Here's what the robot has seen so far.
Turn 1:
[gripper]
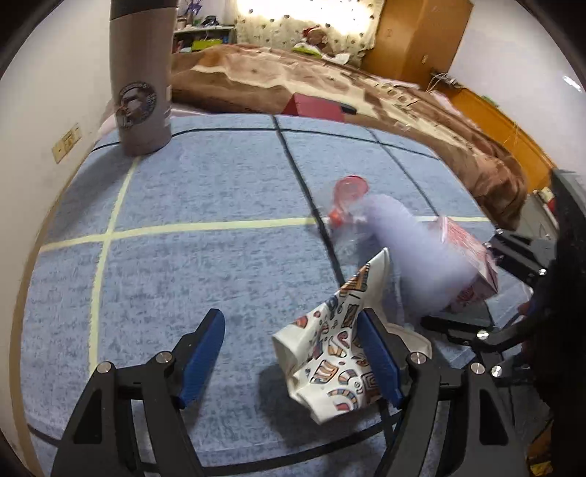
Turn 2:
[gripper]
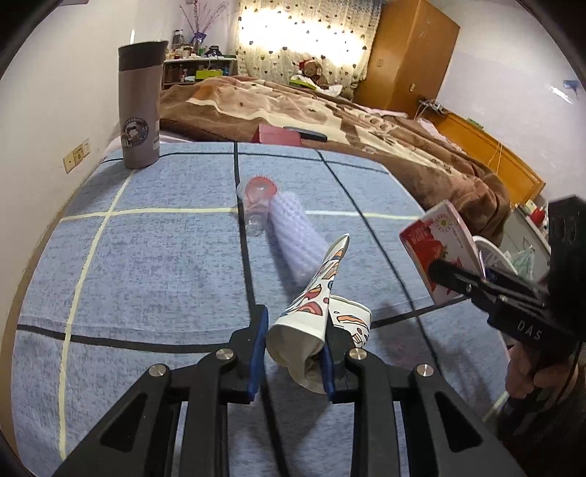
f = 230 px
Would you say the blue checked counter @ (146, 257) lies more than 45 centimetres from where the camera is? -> no
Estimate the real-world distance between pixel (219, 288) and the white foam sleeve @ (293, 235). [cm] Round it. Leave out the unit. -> 8
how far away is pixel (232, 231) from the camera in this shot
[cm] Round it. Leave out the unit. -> 23
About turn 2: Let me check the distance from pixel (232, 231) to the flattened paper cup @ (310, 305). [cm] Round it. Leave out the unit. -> 15
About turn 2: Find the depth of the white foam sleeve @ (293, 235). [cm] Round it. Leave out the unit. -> 20
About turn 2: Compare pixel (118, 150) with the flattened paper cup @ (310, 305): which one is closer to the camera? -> flattened paper cup @ (310, 305)
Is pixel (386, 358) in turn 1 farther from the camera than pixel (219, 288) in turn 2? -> no
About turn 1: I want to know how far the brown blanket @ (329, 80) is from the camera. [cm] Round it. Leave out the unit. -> 68
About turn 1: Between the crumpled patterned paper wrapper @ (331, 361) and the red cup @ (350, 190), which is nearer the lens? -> crumpled patterned paper wrapper
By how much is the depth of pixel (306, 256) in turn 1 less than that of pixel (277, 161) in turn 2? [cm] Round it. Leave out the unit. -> 20
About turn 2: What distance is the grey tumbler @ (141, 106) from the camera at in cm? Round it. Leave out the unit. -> 21
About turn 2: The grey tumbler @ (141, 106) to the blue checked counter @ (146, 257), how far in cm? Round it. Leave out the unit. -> 22
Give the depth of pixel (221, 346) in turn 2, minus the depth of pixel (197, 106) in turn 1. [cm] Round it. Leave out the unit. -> -20
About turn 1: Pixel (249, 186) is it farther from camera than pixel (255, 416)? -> yes
